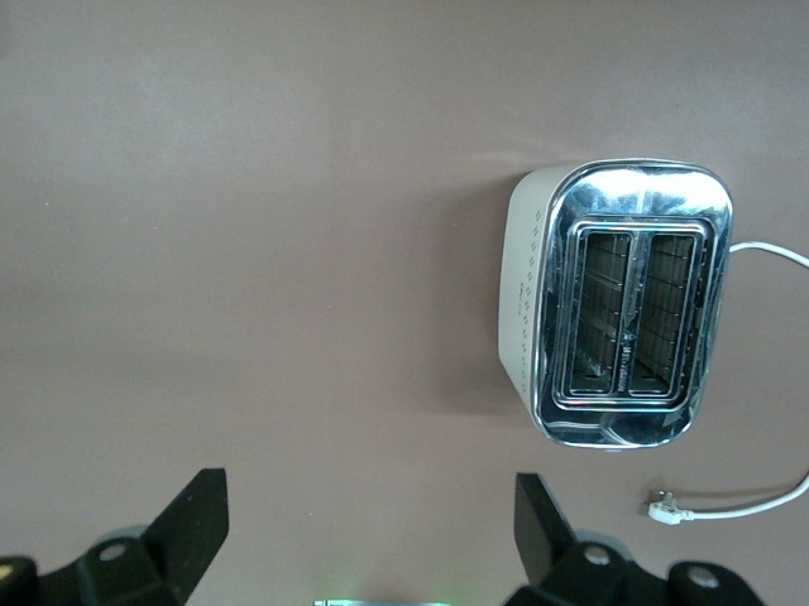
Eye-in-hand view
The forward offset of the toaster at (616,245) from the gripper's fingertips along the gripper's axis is 9.8 in.
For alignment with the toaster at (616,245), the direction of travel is right.
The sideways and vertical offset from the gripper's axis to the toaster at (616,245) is 7.3 in right and 3.2 in up.
